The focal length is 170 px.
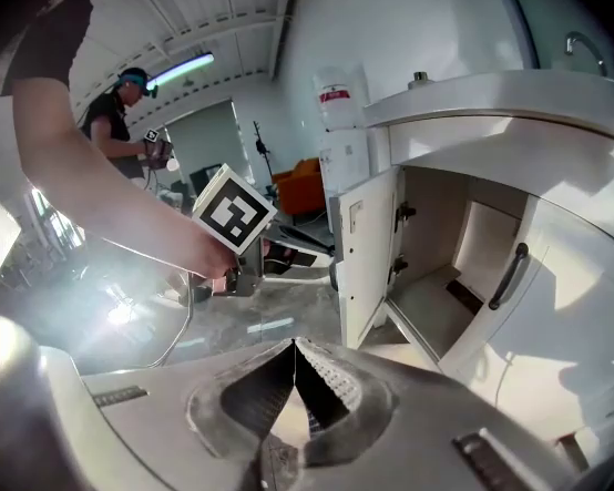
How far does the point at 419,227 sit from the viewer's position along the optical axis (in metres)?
0.480

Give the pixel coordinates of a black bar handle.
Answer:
(509,276)

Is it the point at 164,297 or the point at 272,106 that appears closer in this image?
the point at 164,297

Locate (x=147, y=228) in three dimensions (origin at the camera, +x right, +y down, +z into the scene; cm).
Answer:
(-16.1, -1.9, 13.0)

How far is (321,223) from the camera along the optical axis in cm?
182.5

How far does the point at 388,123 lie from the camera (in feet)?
1.000

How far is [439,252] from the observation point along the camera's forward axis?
57.7 centimetres

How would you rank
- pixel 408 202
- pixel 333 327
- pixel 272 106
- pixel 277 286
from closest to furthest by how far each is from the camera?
1. pixel 408 202
2. pixel 333 327
3. pixel 277 286
4. pixel 272 106

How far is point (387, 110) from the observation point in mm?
270

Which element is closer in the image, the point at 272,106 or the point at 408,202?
the point at 408,202

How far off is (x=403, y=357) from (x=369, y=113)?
32.76 inches

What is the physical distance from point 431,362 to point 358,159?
4.034 feet

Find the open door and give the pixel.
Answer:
(368, 253)

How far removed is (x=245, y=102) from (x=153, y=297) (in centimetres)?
398.7

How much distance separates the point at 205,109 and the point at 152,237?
4.605 m

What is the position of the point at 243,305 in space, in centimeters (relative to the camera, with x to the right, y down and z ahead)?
(-39.8, 37.5, 96.8)

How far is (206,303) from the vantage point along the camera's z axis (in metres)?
1.022

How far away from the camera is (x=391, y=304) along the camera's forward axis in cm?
55.9

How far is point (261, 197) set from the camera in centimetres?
15.9
